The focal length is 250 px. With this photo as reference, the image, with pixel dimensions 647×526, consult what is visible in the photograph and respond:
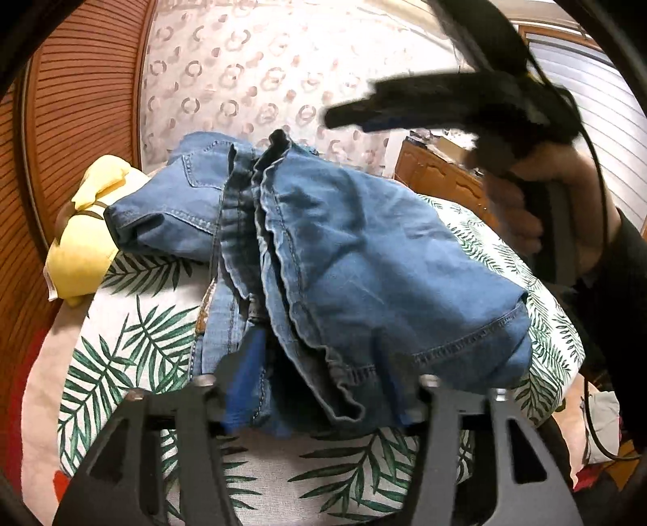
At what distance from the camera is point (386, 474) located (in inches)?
4.13

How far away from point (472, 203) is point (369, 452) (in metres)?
1.657

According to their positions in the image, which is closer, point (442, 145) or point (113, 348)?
point (113, 348)

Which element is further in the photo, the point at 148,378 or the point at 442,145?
the point at 442,145

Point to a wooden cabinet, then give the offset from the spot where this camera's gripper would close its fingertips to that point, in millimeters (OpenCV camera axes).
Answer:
[437, 178], offset (893, -730, 1491)

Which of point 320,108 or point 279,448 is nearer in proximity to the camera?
point 279,448

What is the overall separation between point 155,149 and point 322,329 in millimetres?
2142

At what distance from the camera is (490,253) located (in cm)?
37.5

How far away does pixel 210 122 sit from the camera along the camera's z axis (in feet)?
4.944

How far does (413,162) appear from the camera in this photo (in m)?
1.851

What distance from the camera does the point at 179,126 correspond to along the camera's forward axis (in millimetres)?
1453

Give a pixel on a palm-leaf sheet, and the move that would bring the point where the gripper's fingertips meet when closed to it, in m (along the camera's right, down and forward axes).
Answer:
(134, 348), offset (-0.126, 0.018, 0.001)

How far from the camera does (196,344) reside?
0.118 meters

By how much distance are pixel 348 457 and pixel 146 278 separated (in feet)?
0.678

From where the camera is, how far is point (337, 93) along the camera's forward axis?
5.176ft

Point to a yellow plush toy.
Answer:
(85, 239)

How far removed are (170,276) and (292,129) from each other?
188.1 centimetres

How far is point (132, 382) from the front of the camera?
113 mm

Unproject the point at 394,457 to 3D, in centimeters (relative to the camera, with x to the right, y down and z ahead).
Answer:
(4.6, 11.2, 11.4)

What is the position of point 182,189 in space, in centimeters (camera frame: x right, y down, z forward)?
(-13.2, -8.0, 20.9)
